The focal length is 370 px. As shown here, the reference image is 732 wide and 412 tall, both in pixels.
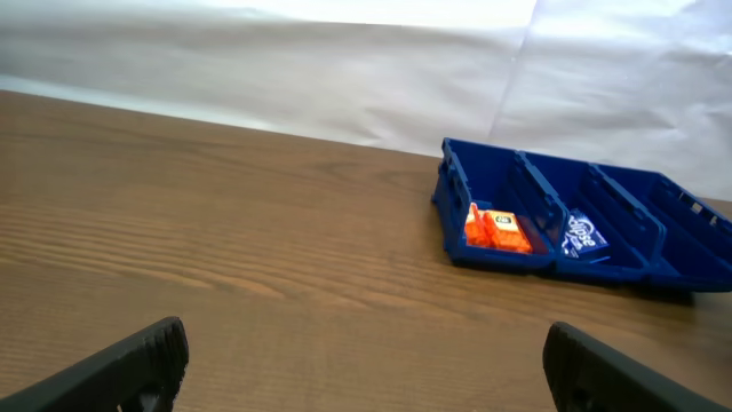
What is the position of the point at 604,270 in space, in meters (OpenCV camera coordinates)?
(0.250, 0.064, 0.372)

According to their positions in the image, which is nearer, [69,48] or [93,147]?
[93,147]

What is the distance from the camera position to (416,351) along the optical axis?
11.53 inches

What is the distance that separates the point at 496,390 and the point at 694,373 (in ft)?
0.623

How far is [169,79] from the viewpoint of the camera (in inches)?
22.61

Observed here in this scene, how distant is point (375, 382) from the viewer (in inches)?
10.41

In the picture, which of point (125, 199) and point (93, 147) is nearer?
point (125, 199)

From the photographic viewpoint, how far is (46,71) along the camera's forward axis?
577 mm

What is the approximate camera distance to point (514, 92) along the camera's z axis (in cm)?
55.4

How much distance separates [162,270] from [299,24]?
382 mm

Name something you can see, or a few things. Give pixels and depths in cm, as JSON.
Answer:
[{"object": "white backdrop", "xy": [286, 69], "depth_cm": 55.6}, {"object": "distant tray", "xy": [451, 196], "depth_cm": 41.3}]

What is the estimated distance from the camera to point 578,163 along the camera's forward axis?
0.477 meters

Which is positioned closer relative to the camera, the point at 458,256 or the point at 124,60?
the point at 458,256

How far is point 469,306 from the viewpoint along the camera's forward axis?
34.4 centimetres

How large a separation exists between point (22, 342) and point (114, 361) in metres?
0.257

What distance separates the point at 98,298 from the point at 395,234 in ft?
0.929

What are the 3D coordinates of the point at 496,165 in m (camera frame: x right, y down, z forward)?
(0.180, -0.054, 0.478)

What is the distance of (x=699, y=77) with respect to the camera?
0.536 metres
